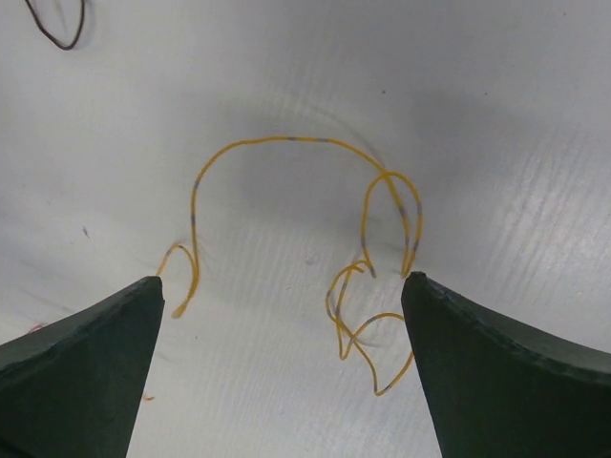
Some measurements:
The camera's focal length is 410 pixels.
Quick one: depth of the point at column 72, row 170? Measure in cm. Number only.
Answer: 22.4
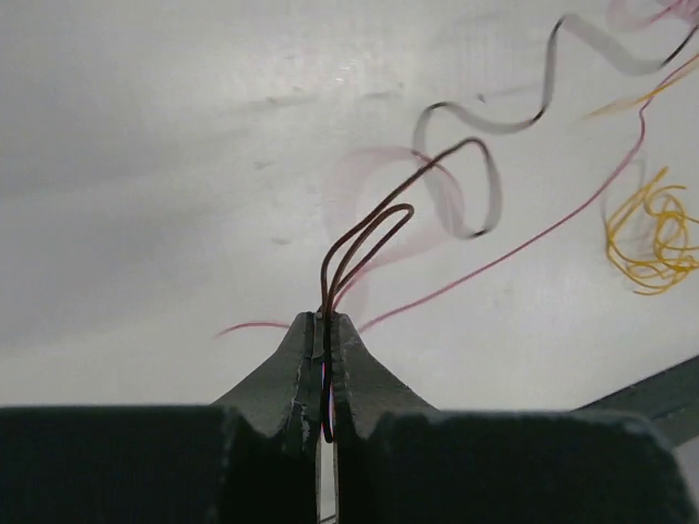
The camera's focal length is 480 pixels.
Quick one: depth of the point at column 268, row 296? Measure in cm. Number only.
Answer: 25.9
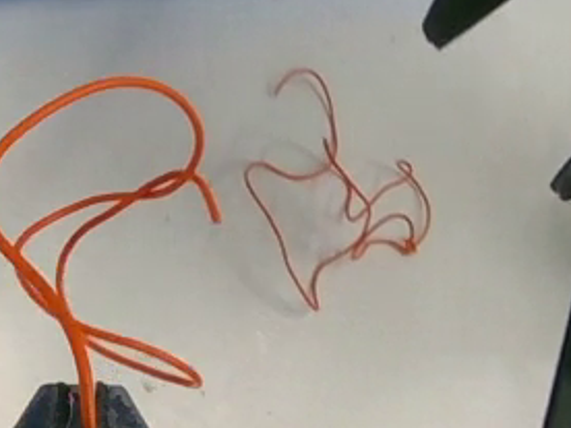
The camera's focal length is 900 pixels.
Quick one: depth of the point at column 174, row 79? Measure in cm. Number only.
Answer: 48.0
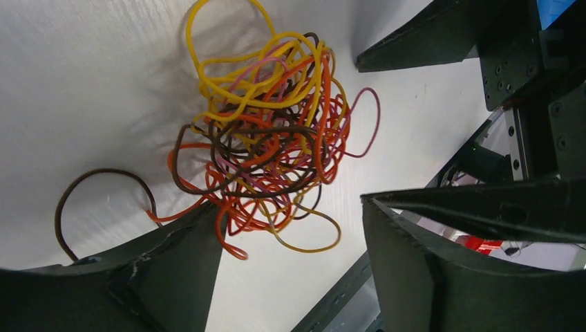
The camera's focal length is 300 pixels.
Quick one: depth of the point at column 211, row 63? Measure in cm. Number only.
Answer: 13.8
